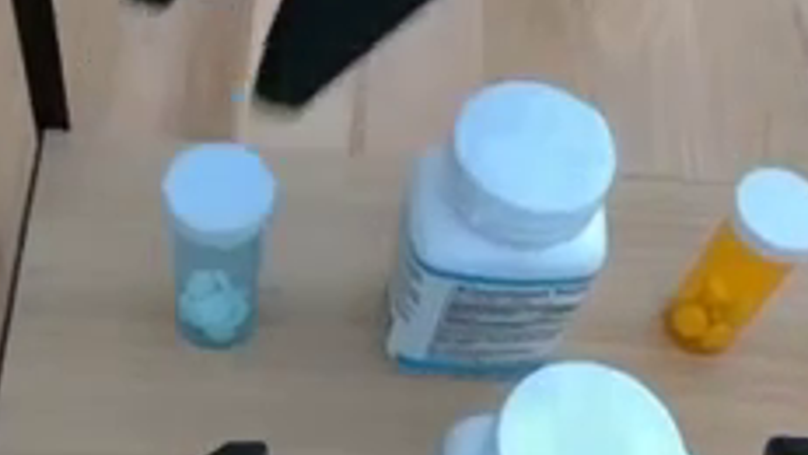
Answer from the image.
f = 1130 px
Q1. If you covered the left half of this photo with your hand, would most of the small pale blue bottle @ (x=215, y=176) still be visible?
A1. no

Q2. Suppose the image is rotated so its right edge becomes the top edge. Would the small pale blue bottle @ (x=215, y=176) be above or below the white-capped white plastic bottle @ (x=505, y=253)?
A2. below

